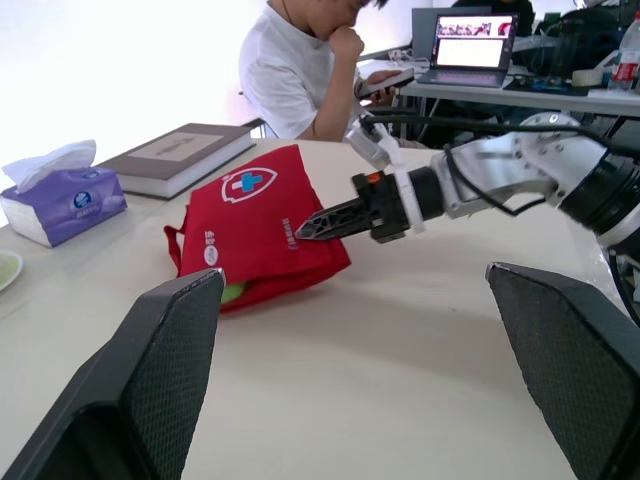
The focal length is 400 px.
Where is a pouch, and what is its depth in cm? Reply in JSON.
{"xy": [250, 215], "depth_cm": 37.6}
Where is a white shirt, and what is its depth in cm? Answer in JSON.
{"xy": [299, 70], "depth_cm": 98.6}
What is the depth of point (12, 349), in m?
0.348
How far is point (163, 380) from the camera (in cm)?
6.7
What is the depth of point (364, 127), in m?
0.348
